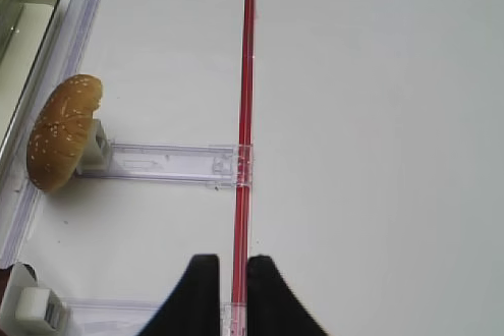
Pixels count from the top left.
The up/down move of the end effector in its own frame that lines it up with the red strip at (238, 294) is 5.5 inches down.
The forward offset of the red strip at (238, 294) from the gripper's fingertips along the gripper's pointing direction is 7.3 inches.
